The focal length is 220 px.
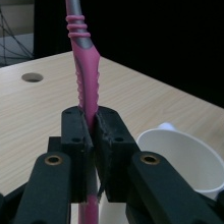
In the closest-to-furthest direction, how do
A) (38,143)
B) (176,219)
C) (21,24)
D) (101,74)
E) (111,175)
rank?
(176,219)
(111,175)
(38,143)
(101,74)
(21,24)

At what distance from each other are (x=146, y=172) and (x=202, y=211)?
0.055ft

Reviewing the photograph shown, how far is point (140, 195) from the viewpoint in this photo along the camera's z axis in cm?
6.5

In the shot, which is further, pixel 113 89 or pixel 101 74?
pixel 101 74

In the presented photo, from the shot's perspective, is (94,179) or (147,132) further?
(147,132)

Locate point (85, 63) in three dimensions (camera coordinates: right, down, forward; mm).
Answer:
(-11, -20, 91)

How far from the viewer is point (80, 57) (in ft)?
0.297

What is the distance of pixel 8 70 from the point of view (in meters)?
0.486

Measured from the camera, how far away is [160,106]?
48.2 centimetres

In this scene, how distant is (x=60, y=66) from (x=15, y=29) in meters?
1.296

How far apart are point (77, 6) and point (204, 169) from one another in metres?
0.198

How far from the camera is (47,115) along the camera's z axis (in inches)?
14.77

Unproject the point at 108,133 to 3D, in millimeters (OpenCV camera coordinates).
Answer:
(-2, 8, 84)

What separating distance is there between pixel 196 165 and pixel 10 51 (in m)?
1.881

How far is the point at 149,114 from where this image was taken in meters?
0.447

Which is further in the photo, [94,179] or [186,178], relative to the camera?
[186,178]

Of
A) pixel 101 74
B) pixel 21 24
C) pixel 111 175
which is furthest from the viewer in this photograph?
pixel 21 24

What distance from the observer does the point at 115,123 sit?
9.1 centimetres

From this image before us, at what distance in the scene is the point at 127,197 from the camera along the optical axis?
3.17 inches

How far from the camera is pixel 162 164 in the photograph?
0.072 m

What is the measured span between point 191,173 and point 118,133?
0.605 feet

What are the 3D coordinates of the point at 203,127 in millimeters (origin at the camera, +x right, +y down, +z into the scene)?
(165, 29, 446)

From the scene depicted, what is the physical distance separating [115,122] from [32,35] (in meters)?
1.897
